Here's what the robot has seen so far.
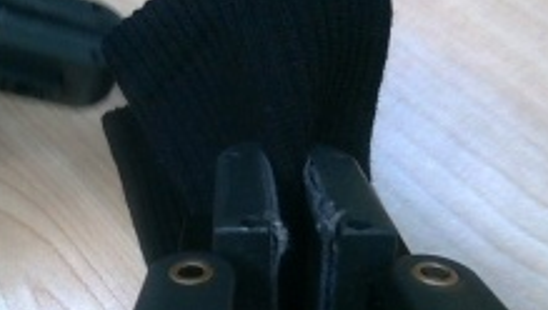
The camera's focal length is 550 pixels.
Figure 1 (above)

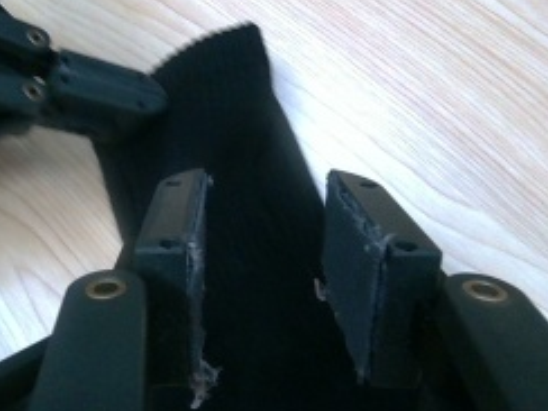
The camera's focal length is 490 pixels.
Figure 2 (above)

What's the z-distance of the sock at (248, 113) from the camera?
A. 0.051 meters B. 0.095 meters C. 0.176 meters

C

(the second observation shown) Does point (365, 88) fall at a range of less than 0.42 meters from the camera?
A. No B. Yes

B

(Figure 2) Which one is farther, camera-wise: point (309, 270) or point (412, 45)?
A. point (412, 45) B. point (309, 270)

A

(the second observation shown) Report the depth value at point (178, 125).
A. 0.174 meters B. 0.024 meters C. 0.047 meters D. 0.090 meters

A

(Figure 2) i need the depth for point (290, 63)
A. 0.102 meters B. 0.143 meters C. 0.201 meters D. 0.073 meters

C

